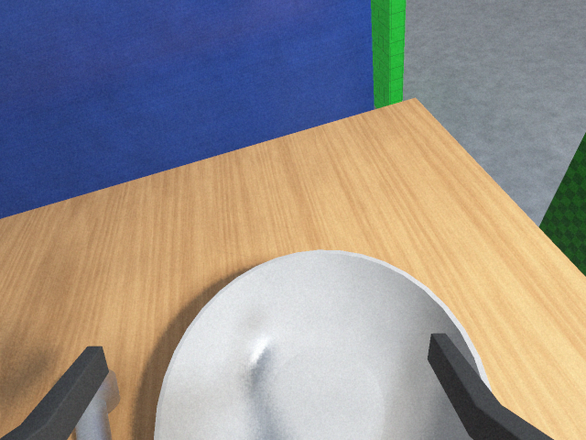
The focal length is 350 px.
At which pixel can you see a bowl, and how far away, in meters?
[314, 357], 0.248 meters

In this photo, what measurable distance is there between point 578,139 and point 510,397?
5.903 feet

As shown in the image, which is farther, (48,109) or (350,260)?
(48,109)

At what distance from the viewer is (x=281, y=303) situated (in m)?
0.259

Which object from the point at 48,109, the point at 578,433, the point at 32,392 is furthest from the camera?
the point at 48,109

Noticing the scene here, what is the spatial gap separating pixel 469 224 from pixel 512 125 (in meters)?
1.720

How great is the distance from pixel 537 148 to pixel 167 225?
1726 millimetres

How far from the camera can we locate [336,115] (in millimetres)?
659

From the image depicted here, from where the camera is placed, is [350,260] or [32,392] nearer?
[350,260]

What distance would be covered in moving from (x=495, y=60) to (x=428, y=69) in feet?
1.260

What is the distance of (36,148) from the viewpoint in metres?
0.592

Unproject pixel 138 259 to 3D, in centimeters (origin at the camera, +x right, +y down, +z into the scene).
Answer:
(-15.7, 4.1, 35.2)

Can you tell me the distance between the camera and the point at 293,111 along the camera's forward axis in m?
0.636

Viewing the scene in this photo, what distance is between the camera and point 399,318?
0.230m

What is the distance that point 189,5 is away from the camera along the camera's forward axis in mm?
488

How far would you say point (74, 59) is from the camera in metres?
0.508

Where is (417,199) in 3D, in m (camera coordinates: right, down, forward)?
(0.120, -0.020, 0.331)

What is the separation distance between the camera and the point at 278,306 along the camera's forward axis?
25.9 centimetres
